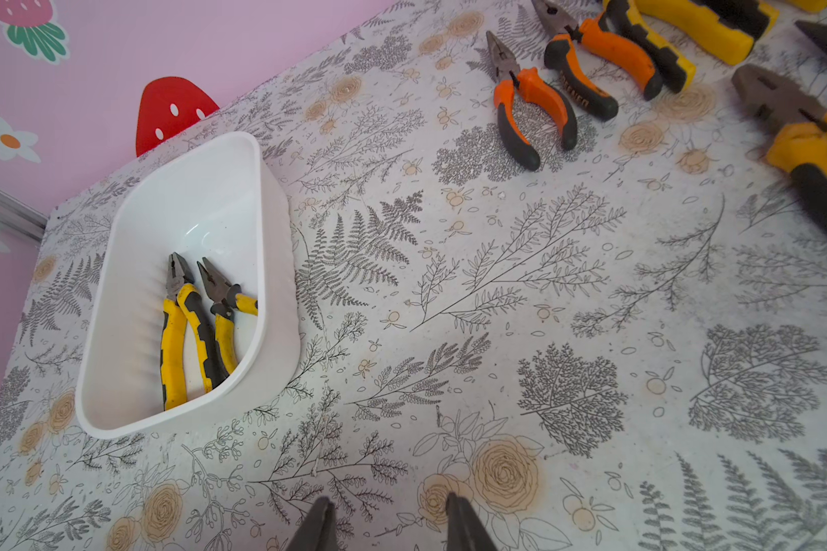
Using the gripper's own axes, the move from the fingertips to the storage box near (204, 178) is nineteen centimetres to the left, five centimetres up and twenty-nine centimetres forward.
